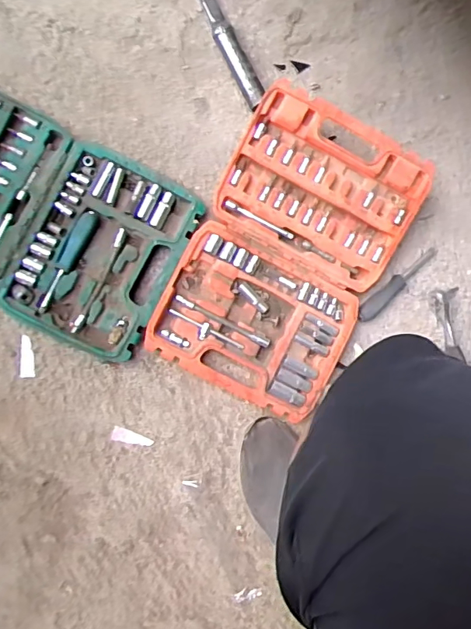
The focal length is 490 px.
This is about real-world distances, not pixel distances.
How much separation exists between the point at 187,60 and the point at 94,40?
12.9 cm

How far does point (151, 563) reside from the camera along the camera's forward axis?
0.665 m

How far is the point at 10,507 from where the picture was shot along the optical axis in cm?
66.3

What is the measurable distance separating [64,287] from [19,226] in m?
0.114

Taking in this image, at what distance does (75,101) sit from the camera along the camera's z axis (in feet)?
2.233

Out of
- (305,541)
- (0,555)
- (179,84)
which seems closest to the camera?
(305,541)

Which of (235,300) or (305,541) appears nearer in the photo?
(305,541)

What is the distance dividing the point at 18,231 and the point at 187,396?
0.330 m

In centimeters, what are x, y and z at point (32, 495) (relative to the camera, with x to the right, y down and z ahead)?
(-28.3, 25.1, 67.7)

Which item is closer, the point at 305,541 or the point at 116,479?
the point at 305,541

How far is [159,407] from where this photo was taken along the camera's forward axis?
2.207 ft

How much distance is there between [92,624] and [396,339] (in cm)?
61.1

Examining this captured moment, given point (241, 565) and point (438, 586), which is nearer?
point (438, 586)

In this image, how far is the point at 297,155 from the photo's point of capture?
0.653 meters

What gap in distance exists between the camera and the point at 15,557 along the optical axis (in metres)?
0.636

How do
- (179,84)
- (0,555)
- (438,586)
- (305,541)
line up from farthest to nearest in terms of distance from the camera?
(179,84) → (0,555) → (305,541) → (438,586)

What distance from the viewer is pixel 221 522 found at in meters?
0.667

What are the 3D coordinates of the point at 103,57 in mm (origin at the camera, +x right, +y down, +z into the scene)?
(-183, -356, 675)

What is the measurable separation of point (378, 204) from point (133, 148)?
0.349 metres

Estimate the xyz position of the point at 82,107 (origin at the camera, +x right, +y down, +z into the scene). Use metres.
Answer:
(-0.214, -0.289, 0.681)

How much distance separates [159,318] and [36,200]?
22.2 centimetres

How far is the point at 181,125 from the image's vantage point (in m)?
0.678

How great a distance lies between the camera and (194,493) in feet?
2.202
